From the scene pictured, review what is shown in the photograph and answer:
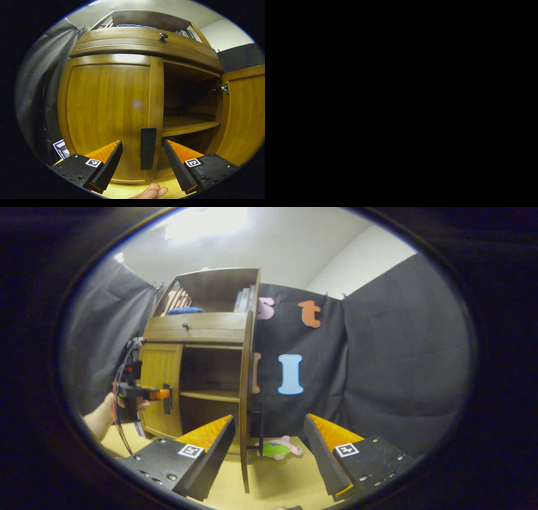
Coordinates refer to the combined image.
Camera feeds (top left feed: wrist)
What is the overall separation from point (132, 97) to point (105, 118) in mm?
76

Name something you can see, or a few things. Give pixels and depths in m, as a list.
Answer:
- shoe cabinet (144, 44): 0.184 m

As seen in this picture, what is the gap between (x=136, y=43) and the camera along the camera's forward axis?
184 mm

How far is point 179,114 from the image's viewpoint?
1.767 ft

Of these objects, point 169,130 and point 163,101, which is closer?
point 163,101

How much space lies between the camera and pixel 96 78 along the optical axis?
0.18 m

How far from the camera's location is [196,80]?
347mm

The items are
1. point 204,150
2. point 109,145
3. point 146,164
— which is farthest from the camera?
point 204,150

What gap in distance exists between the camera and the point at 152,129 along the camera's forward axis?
0.503ft

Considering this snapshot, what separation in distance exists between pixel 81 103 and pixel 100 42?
18.6 centimetres

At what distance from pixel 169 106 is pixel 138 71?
17.58 inches

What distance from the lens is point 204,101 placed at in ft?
1.03

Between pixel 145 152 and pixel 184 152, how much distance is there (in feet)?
0.31

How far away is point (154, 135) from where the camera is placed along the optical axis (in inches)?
6.03

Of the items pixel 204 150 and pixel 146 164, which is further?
pixel 204 150

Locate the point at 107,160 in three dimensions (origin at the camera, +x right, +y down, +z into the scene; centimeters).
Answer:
(-3.3, 8.2, 8.0)

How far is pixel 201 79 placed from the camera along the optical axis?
0.30 metres

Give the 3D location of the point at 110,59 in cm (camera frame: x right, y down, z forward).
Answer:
(-5.5, -10.5, 18.3)
